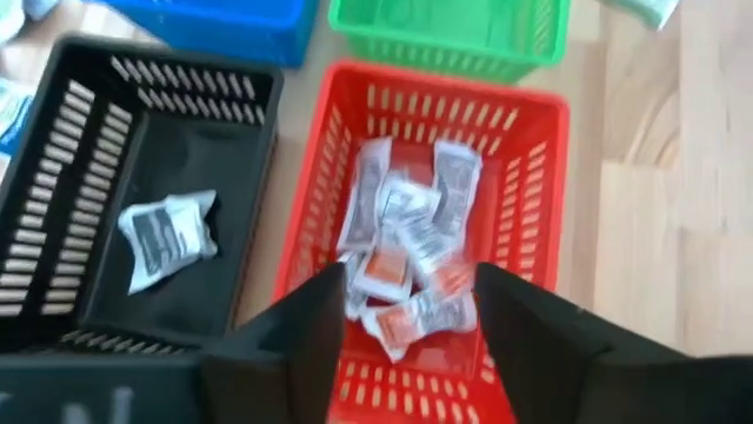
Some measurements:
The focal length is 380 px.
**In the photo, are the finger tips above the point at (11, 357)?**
yes

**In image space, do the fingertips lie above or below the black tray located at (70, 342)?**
above

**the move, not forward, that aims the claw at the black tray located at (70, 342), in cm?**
16.2 cm to the left and 6.6 cm down

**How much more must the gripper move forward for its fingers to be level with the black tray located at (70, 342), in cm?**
~5.5 cm

